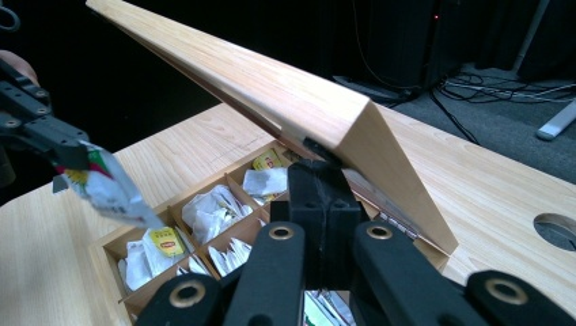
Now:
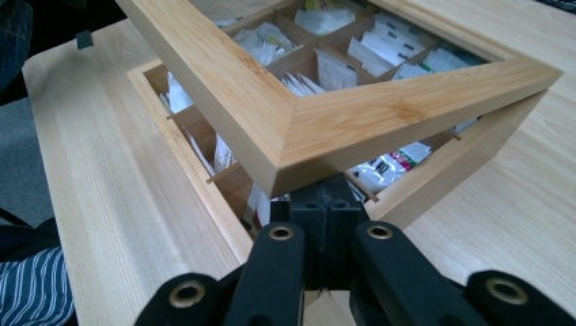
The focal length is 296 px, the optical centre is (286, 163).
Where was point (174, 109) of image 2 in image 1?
[129, 283]
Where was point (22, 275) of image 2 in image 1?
out of view
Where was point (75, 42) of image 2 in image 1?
[51, 186]
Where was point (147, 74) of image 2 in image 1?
[107, 246]
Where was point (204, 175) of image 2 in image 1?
out of view
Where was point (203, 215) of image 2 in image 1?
out of view
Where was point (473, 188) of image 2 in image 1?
out of view
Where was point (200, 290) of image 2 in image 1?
on the gripper
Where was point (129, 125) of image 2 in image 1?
[92, 280]
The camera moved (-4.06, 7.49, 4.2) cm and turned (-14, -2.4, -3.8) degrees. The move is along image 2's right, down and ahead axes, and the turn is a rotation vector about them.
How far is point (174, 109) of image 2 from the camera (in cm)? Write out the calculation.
Same point in image 1: (129, 283)
Lens distortion: small
With the camera's turn undone = (129, 283) rotated by (14, 2.4, 3.8) degrees = (149, 194)
Shift in y = 194 - 109 = 85 px
Pixels from centre = 194 - 163 = 31 px
Depth = (focal length * move down - pixels from centre * move ahead) / shift = (296 * 7.49 - 31 * 4.2) / 85 = (2217.04 - 130.2) / 85 = 2086.84 / 85 = 24.6 cm
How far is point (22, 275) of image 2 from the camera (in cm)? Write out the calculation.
Same point in image 1: out of view, so can't triangulate
Estimated depth ≈ 24.9 cm
